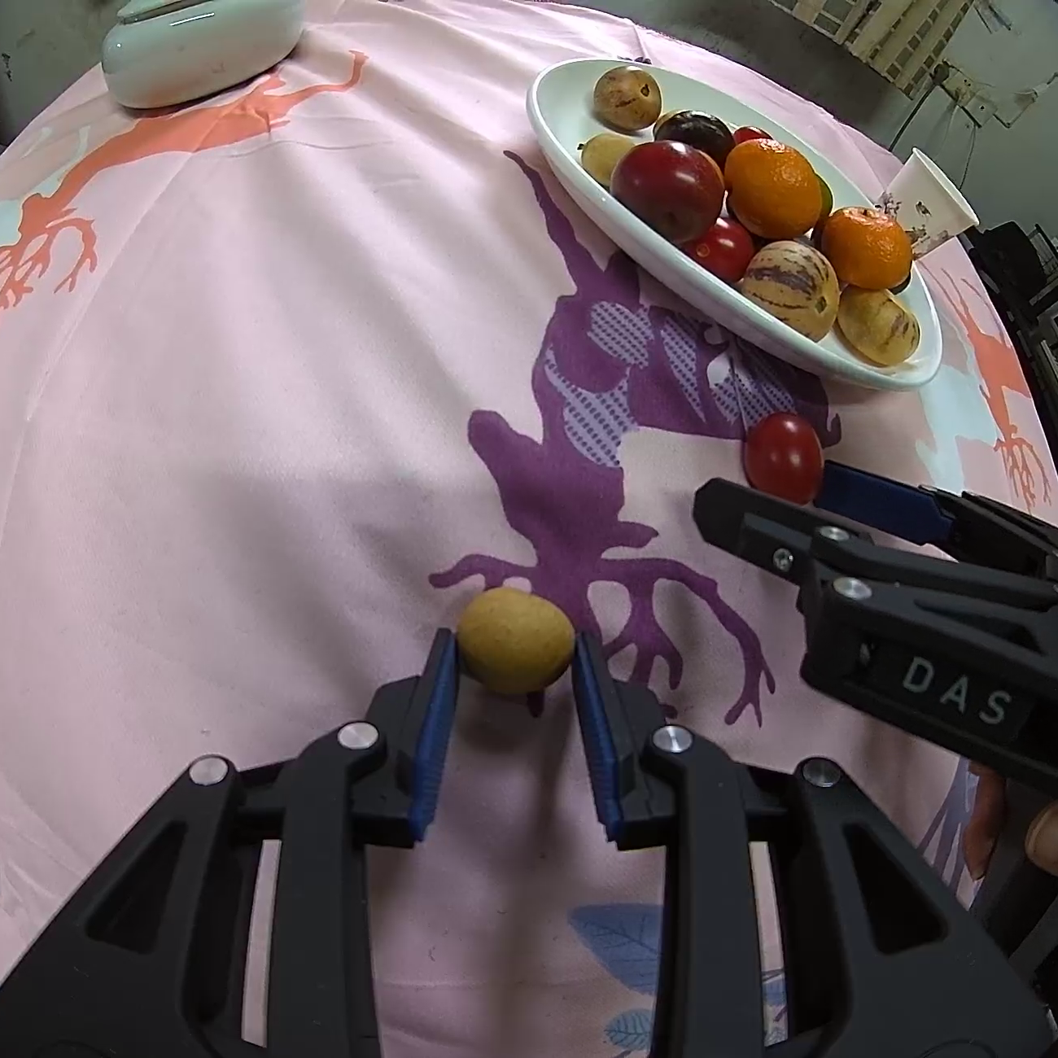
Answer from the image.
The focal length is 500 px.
Looking at the gripper camera image, is the small yellow fruit at [515, 640] wider than 0.7 in? Return JSON.

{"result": true}

To put the red tomato at [782, 449] where the white oval plate at [561, 93] is, should it go right or left in the photo? Return JSON.

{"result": "left"}

The red tomato at [782, 449] doesn't move. Which way, right or left, does the small yellow fruit at [515, 640] need to travel in the image to reach it? Return JSON.

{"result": "right"}

Judging by the image, which way, down or up, should the small yellow fruit at [515, 640] go to reach the white oval plate at [561, 93]? Return JSON.

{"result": "up"}

